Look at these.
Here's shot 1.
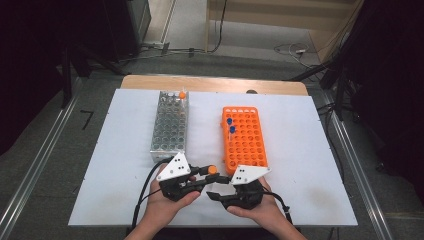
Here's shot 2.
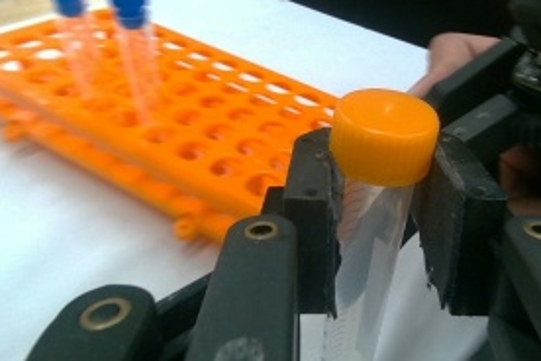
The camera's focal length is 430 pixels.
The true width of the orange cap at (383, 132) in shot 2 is 0.02 m.
